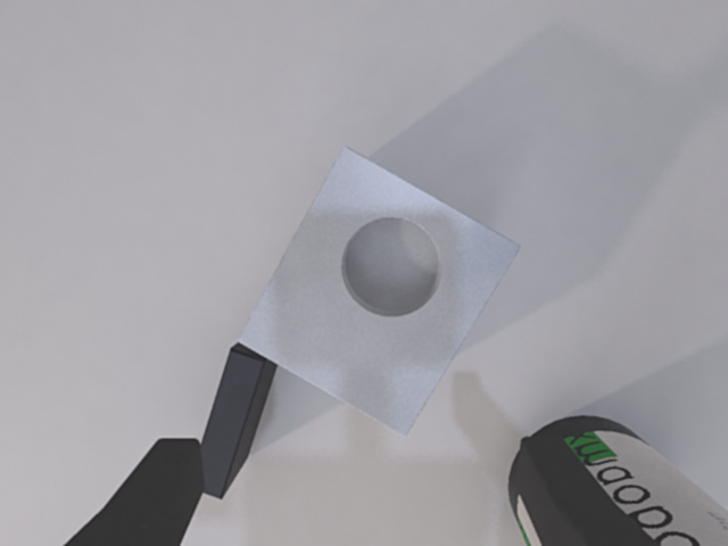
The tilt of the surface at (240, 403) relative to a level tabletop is 0°.
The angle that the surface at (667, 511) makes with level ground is 90°.
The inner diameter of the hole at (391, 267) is 3cm.
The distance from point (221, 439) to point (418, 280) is 9cm.
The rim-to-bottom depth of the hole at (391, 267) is 1cm.
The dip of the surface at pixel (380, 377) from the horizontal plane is 0°.
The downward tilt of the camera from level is 84°.
